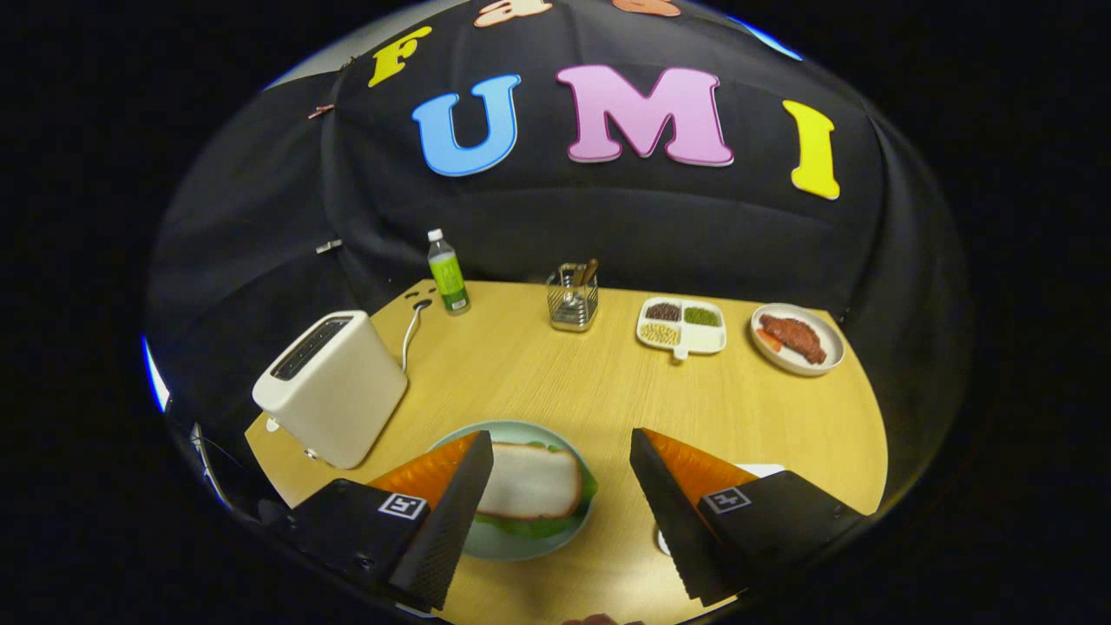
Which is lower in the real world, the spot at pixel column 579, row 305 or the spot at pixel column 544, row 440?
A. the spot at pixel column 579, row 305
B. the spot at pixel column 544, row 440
B
